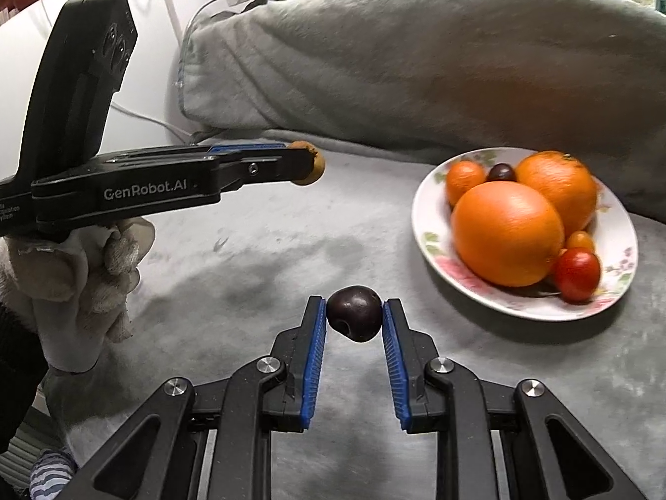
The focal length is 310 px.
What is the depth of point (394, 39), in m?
0.226
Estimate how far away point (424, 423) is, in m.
0.062
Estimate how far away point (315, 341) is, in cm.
8.9
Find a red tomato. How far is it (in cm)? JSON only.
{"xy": [577, 268], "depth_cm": 13.3}
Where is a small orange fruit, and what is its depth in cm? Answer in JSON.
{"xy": [465, 175], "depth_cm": 20.5}
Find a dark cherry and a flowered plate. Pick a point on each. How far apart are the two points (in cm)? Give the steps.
Dark cherry: pixel (354, 306), depth ≈ 12.0 cm
Flowered plate: pixel (555, 309), depth ≈ 13.9 cm
Offset across the image ≈ 11.5 cm
Depth offset = 13.9 − 12.0 = 1.9 cm
Distance = √(offset across the image² + depth offset²) = √(11.5² + 1.9²) = 11.7 cm
